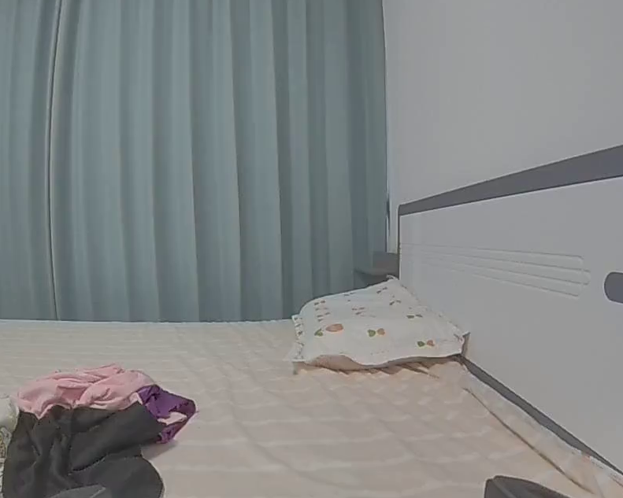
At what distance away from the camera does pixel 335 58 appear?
1937 millimetres

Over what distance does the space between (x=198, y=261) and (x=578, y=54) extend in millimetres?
1722

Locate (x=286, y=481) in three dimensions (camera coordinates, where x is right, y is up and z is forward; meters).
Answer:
(-0.032, -0.318, 0.506)

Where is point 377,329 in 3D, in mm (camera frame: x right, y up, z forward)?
(172, -205, 1030)

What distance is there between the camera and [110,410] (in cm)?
62.7

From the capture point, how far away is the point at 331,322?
112.6 centimetres

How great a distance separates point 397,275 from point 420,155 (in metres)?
0.493

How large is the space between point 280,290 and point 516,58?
1465mm

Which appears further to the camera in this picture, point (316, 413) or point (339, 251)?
point (339, 251)

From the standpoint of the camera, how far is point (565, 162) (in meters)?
0.603

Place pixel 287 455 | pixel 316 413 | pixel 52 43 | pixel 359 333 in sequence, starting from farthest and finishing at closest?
pixel 52 43 > pixel 359 333 > pixel 316 413 > pixel 287 455

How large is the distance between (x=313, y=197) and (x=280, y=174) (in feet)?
0.643

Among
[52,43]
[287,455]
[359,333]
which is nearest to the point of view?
[287,455]

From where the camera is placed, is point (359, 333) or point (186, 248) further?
point (186, 248)

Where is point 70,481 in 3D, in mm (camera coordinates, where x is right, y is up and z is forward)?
(-319, -304, 433)

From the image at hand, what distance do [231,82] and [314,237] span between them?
0.865 meters

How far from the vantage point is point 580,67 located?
0.553 meters

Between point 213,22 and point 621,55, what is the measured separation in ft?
6.254

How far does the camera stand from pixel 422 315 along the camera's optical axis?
1074 millimetres

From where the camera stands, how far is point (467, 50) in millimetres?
989

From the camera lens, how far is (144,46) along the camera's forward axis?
187.2cm

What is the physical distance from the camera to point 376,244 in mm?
2016
